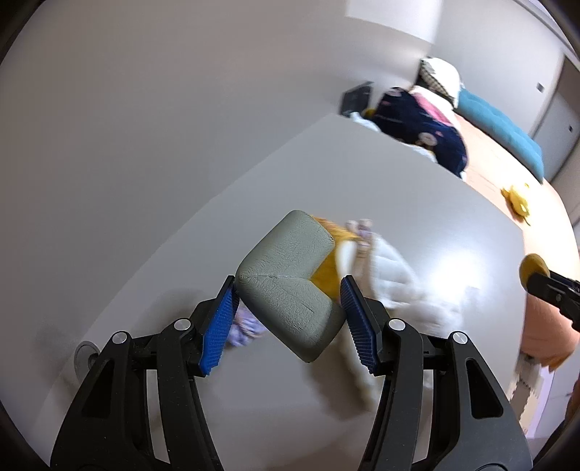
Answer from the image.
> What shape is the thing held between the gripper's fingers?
It looks like a tilted block with flat faces and a rounded top end.
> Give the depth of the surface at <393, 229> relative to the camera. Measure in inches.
~10.4 in
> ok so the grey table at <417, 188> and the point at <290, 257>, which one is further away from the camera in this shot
The grey table
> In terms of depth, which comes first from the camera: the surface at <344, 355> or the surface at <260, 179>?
The surface at <344, 355>
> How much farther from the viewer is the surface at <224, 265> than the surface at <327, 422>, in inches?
~3.3 in
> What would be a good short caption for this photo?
Gripper holding an object above a grey table
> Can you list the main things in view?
Black gripper, held grey-green object, grey table, white and yellow items, dark patterned cloth, blue item
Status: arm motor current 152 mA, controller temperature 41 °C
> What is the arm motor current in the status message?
152 mA
